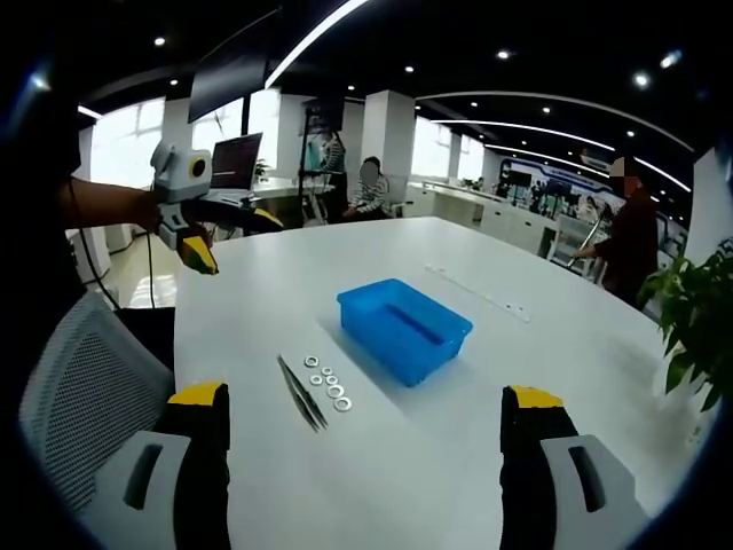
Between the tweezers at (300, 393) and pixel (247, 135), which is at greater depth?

Pixel (247, 135).

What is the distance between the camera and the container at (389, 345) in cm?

27.9 cm.

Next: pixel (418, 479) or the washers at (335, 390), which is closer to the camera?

Pixel (418, 479).

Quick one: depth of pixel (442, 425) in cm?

22.2 cm.

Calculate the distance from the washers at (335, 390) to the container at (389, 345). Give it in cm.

8.5 cm.

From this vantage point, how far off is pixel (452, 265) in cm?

64.8 cm.

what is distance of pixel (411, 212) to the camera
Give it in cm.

339.9 cm.

